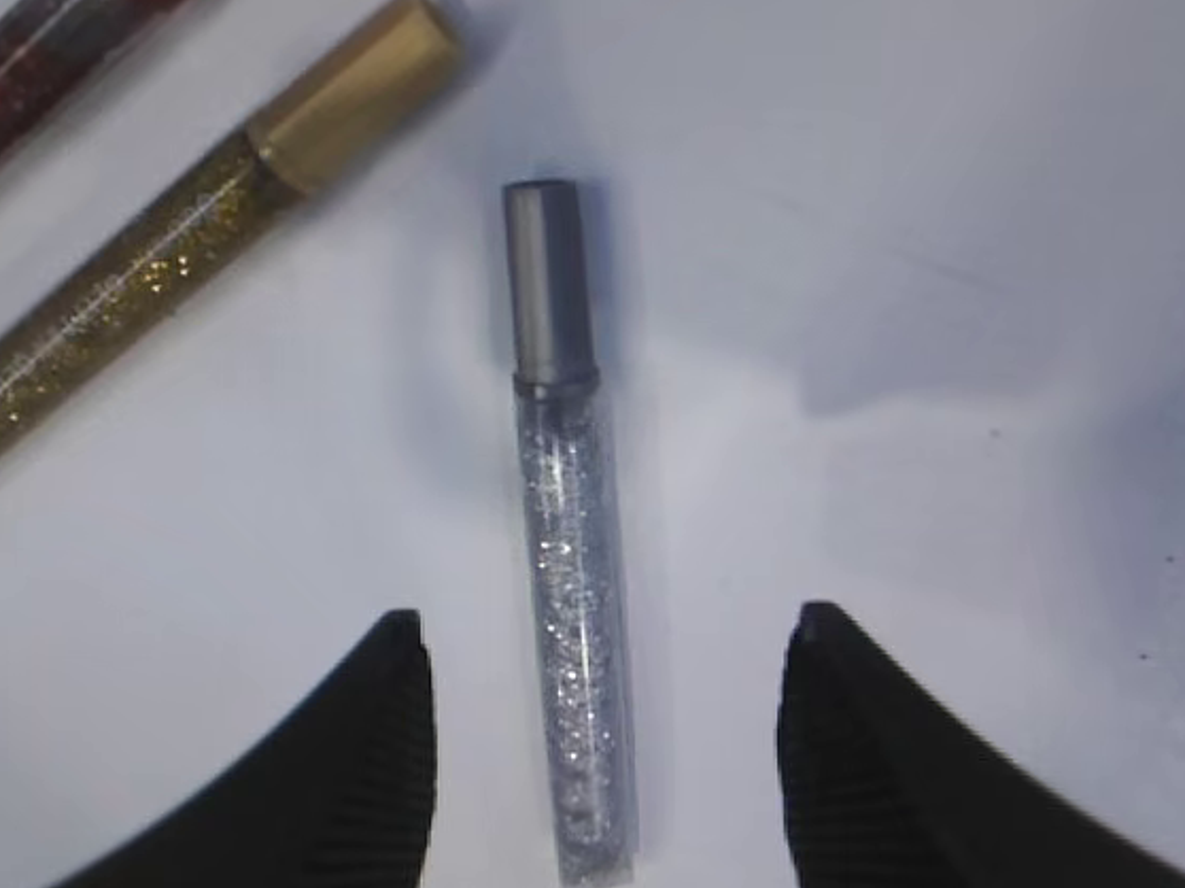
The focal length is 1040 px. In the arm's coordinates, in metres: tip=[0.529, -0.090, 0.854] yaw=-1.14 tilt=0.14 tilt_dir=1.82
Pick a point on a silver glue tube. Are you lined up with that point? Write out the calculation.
Silver glue tube: pixel (568, 604)
Where the gripper would land: (639, 435)
Offset right in the picture ≈ -0.011 m
Offset up in the picture ≈ -0.026 m
Picture right, in the arm's axes = (cos(yaw), sin(yaw)) = (cos(-1.14), sin(-1.14)) = (0.418, -0.909)
Picture up, in the arm's axes = (-sin(yaw), cos(yaw)) = (0.909, 0.418)
Move = offset right × picture right + offset up × picture up = -0.011 × (0.418, -0.909) + (-0.026) × (0.909, 0.418) = (-0.028, -0.001) m
Target = tip + move = (0.529, -0.090) + (-0.028, -0.001) = (0.501, -0.091) m
Distance to move = √((-0.028)² + (-0.001)²) = 0.028 m
Lined up (within 0.02 m)? 0.028 ≥ 0.02, so no
